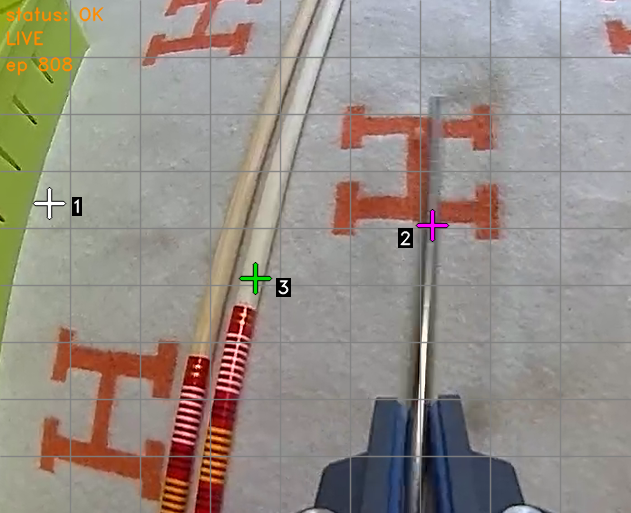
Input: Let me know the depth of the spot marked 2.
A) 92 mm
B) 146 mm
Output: B)
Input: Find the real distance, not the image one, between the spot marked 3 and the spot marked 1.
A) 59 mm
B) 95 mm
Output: B)
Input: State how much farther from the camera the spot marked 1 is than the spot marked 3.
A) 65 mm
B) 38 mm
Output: B)
